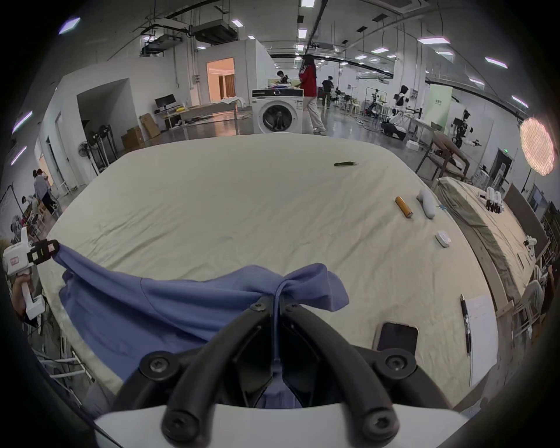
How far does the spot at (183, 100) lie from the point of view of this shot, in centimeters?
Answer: 440.6 cm.
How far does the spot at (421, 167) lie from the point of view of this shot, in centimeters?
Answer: 216.9 cm.
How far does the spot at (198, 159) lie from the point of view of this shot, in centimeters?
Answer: 61.4 cm.
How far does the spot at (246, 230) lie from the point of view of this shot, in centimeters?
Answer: 34.1 cm.
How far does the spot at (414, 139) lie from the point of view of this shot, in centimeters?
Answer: 384.4 cm.
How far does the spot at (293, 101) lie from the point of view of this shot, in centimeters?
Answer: 155.7 cm.
